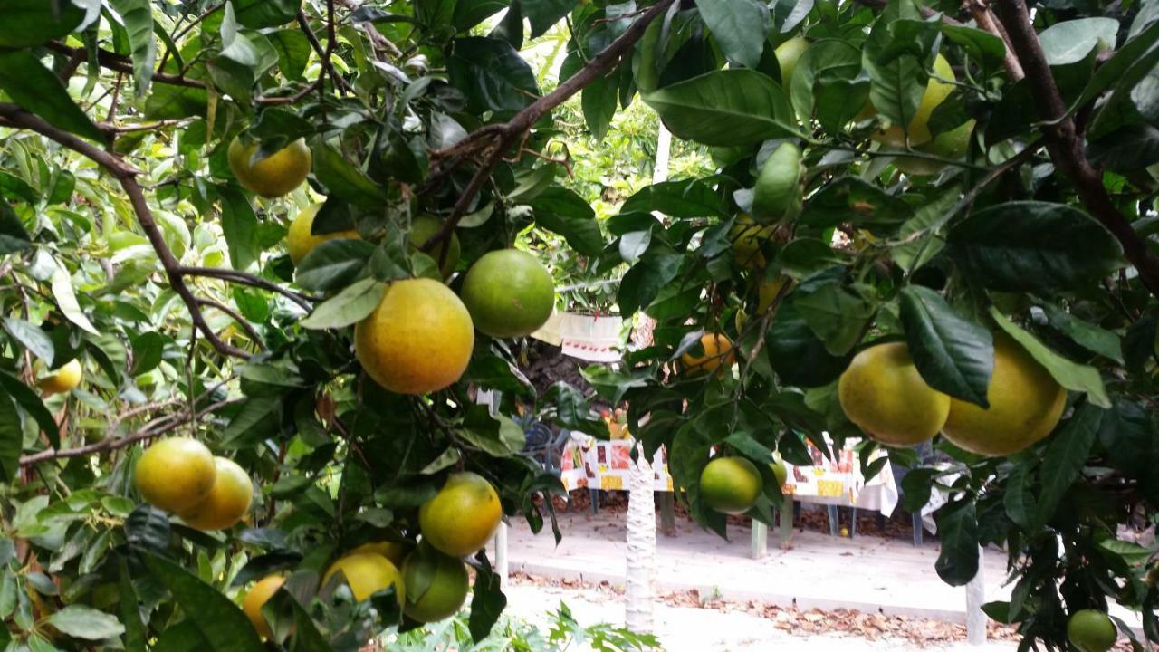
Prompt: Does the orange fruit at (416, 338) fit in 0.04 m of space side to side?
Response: no

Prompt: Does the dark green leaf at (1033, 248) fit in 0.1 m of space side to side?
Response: yes

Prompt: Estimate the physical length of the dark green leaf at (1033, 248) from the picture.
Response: 0.106 m

